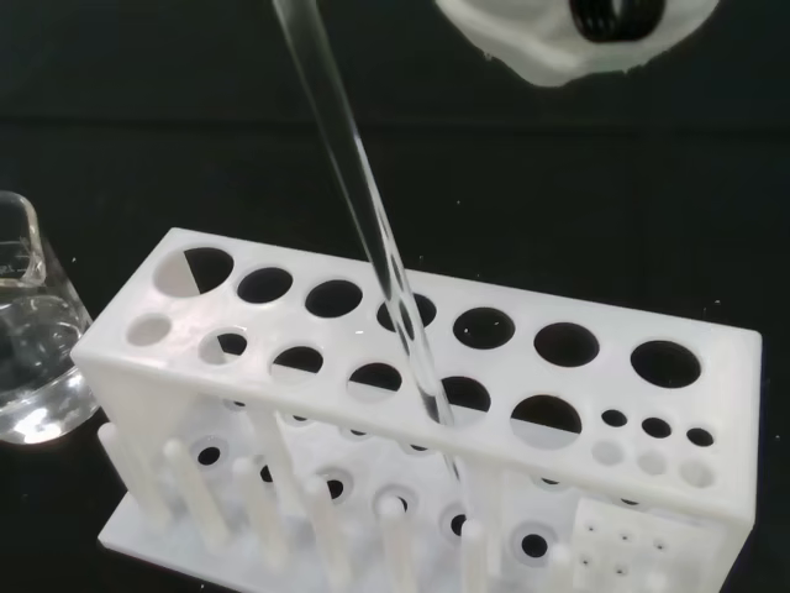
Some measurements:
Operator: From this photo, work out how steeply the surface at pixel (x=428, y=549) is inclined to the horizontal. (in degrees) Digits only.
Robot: 2
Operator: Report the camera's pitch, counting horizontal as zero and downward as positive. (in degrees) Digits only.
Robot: 45
